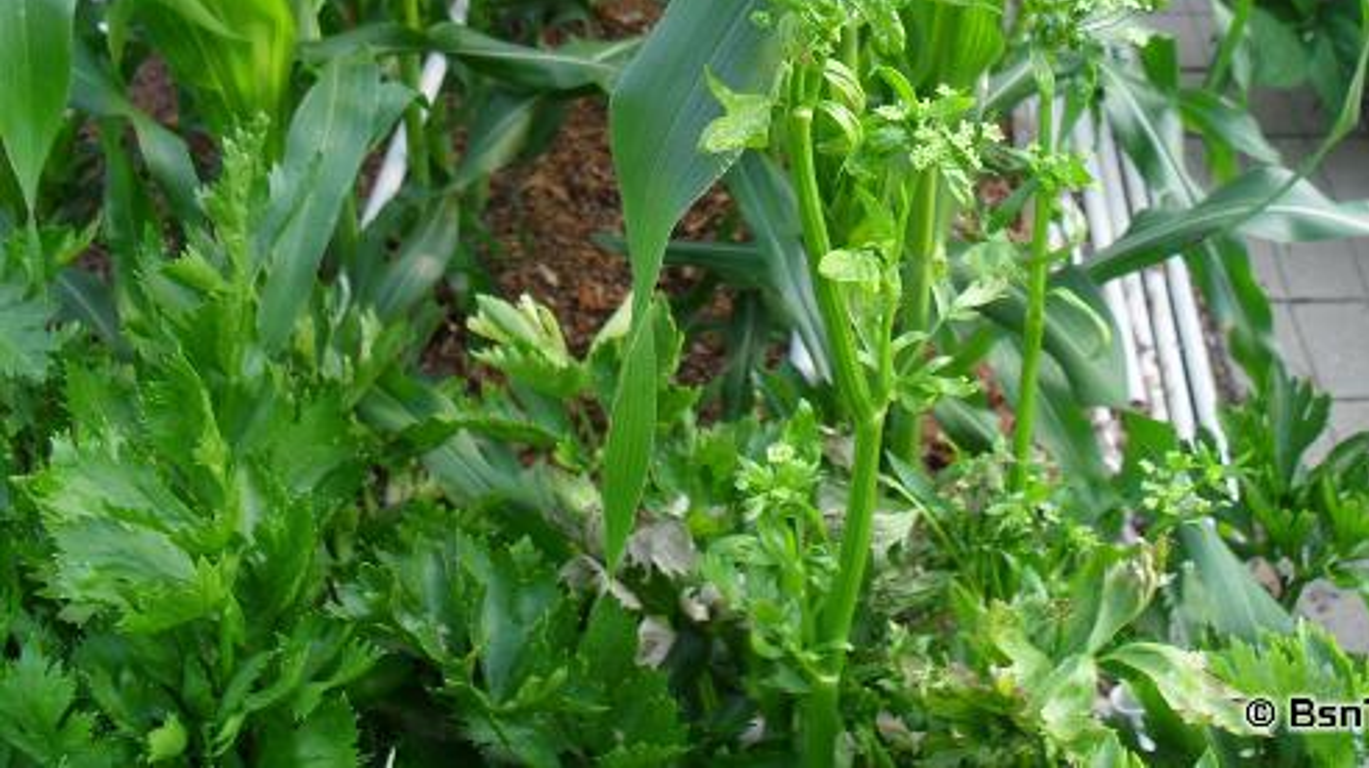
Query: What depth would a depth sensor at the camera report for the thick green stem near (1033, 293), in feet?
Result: 6.4 ft
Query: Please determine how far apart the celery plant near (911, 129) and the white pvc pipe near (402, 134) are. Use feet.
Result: 5.3 ft
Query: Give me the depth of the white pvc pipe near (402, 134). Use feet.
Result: 10.6 ft
